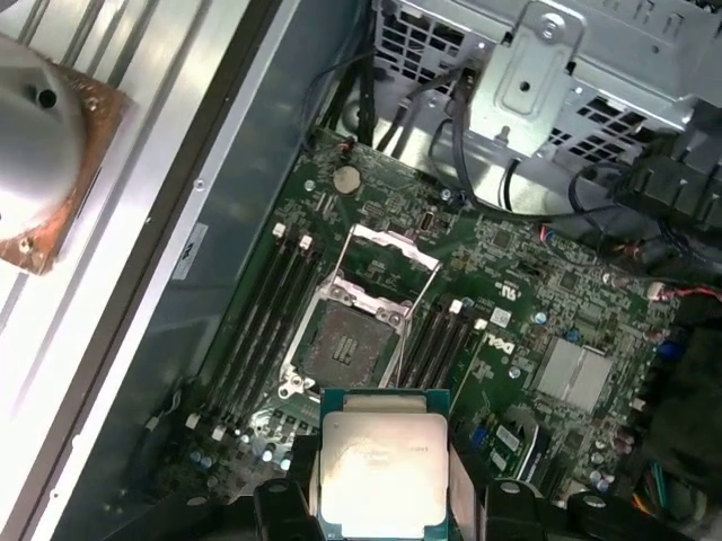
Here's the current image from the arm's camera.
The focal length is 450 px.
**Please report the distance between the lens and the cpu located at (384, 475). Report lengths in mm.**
Estimated at 149 millimetres.

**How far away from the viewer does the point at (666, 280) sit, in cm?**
Around 32.2 centimetres.

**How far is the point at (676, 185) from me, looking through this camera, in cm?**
The camera is 25.8 centimetres from the point at (676, 185).

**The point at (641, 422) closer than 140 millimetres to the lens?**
No.

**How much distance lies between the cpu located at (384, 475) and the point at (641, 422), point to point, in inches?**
I'd say 10.7 inches.

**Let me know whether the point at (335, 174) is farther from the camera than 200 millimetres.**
Yes.

